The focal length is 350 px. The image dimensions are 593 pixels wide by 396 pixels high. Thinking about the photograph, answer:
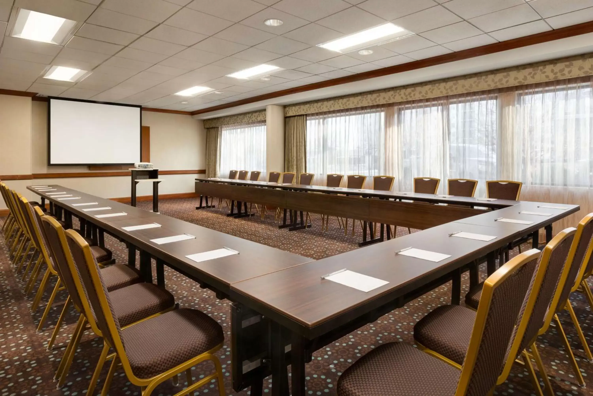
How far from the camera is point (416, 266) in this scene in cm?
156

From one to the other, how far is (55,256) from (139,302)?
0.45 m

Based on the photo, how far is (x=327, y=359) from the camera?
211cm

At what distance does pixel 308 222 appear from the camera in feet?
21.6

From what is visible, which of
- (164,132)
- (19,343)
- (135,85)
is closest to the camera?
(19,343)

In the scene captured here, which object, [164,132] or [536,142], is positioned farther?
[164,132]

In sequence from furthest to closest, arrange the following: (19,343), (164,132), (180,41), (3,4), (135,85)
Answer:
(164,132) > (135,85) > (180,41) > (3,4) > (19,343)

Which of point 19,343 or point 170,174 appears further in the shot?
point 170,174

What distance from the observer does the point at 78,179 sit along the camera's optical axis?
9320mm

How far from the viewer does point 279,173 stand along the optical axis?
25.8 ft

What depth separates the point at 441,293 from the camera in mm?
3148

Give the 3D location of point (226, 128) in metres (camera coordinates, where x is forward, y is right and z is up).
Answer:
(11.15, -2.23, 2.18)

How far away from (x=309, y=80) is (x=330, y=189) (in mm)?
2571

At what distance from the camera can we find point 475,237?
2148mm

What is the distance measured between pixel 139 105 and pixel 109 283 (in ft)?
29.1

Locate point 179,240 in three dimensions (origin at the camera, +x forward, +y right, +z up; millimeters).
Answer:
(2129, -709, -254)

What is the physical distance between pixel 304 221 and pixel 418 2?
425 centimetres

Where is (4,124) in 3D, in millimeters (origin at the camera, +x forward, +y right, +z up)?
(7656, -6350, 1601)

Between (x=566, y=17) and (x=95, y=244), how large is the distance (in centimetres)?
542

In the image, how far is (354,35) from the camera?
4.39 metres

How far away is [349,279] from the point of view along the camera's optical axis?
1387 millimetres

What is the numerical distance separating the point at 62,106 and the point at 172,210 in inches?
145

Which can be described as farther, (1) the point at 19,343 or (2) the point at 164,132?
(2) the point at 164,132
